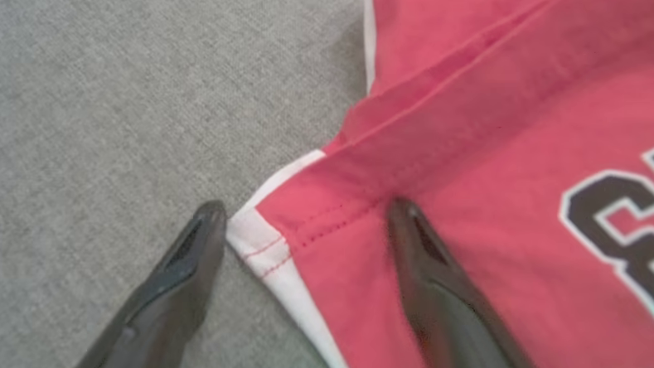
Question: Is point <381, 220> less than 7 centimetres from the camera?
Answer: no

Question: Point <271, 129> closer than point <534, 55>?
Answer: no

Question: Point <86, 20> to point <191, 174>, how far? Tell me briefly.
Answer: The distance is about 7.3 centimetres.

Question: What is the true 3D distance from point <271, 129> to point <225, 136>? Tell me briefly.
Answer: It's about 1.3 centimetres.

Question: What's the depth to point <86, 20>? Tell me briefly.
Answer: Somewhere near 13.2 centimetres.

